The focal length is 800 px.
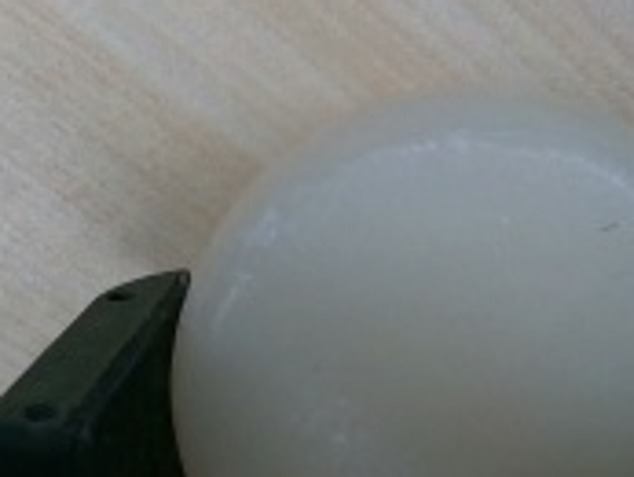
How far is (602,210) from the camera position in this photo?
0.243 ft

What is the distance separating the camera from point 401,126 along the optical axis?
77 millimetres

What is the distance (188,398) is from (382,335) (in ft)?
0.07

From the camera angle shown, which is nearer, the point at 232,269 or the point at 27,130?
the point at 232,269

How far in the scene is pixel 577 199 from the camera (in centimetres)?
7.4

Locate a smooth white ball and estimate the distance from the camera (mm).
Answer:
[470,387], 76 mm

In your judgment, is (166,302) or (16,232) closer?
(166,302)

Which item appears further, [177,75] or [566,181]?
[177,75]

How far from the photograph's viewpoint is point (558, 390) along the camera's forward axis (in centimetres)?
7.5

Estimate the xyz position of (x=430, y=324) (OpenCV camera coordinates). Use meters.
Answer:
(0.011, 0.008, 0.076)

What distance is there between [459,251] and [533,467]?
0.076 ft

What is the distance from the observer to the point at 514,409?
0.08m

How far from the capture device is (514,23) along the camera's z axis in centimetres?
11.5

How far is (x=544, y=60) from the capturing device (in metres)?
0.12

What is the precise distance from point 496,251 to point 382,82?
50 millimetres

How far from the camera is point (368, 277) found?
0.249 ft

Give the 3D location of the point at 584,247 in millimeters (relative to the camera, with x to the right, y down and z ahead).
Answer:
(26, 1, 74)

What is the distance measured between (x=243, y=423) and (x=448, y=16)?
0.07 metres
